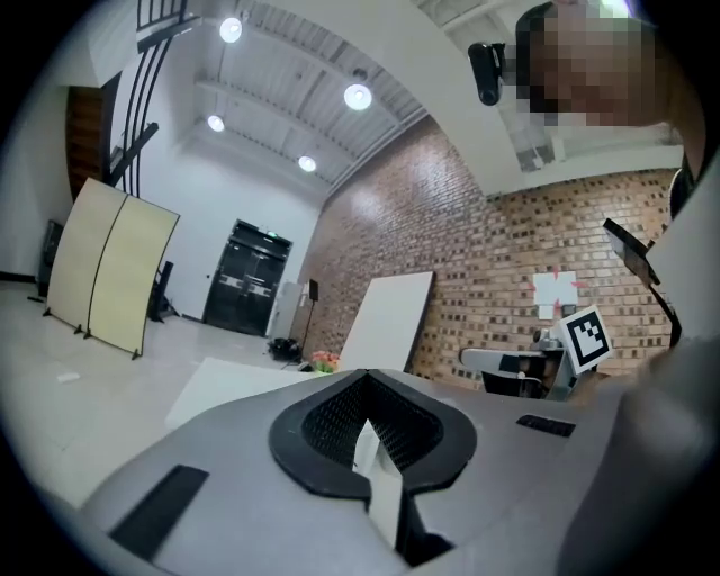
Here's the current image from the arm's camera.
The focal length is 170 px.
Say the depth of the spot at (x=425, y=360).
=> 1.37 metres
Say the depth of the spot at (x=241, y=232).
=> 4.50 metres
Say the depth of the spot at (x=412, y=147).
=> 2.57 metres
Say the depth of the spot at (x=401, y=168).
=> 2.64 metres
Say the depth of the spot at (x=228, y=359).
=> 2.32 metres
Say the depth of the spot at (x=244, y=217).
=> 4.50 metres
